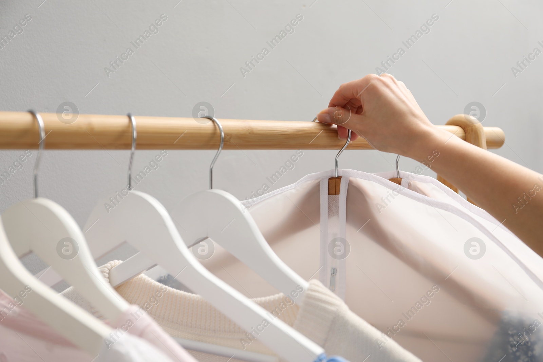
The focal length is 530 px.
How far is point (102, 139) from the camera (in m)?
0.548
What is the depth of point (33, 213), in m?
0.509
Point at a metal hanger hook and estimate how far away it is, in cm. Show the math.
Pixel: (40, 147)
Opposite edges: (37, 197), (39, 114)
Span in pixels = √((39 - 37)² + (197 - 114)²) = 83 px
Physical span ≈ 8.0 cm
Depth = focal length · physical span / span in pixels = 530 · 8.0 / 83 = 51.1 cm
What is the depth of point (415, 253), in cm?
75.5
